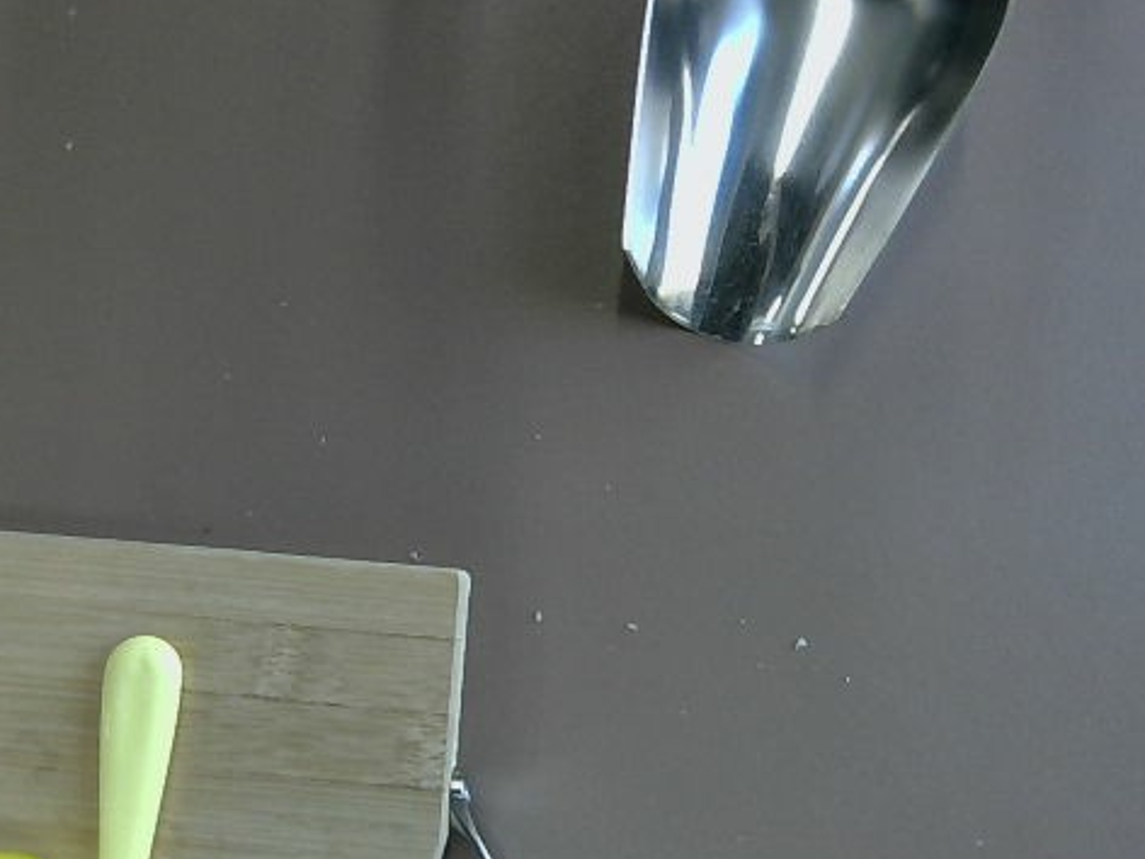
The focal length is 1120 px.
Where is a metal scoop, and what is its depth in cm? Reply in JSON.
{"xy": [806, 117], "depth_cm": 32.7}
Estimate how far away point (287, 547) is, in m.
0.352
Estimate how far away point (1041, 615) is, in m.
0.344
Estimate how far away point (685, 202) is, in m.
0.331
